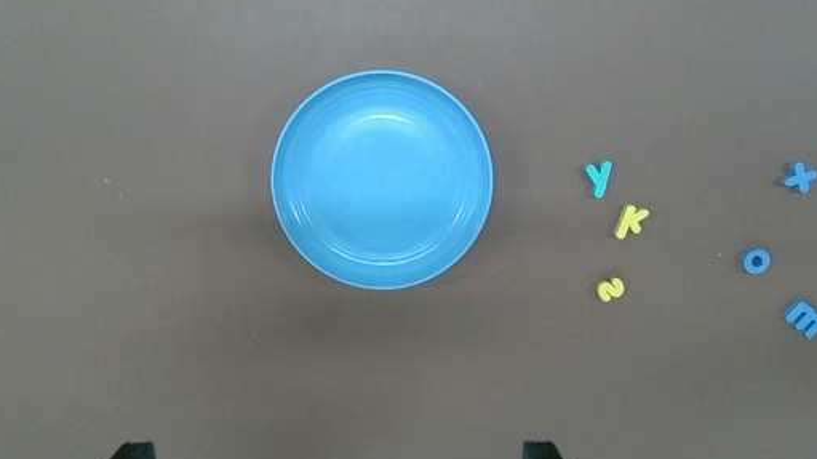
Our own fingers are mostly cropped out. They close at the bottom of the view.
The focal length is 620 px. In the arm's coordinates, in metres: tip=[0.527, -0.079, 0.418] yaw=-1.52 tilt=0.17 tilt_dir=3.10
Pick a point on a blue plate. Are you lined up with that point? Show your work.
Blue plate: pixel (384, 181)
Spot straight below the gripper: (376, 173)
Gap right in the image: about 0.007 m
Gap up in the image: about -0.006 m
Image right, in the arm's axes = (cos(yaw), sin(yaw)) = (cos(-1.52), sin(-1.52)) = (0.051, -0.999)
Image up, in the arm's axes = (-sin(yaw), cos(yaw)) = (0.999, 0.051)
Move = gap right * image right + gap up * image up = 0.007 * (0.051, -0.999) + (-0.006) * (0.999, 0.051) = (-0.006, -0.007) m
Target = tip + move = (0.527, -0.079) + (-0.006, -0.007) = (0.521, -0.086) m
Length of the move = sqrt((-0.006)^2 + (-0.007)^2) = 0.009 m
Lined up (within 0.02 m)? 0.009 < 0.02, so yes
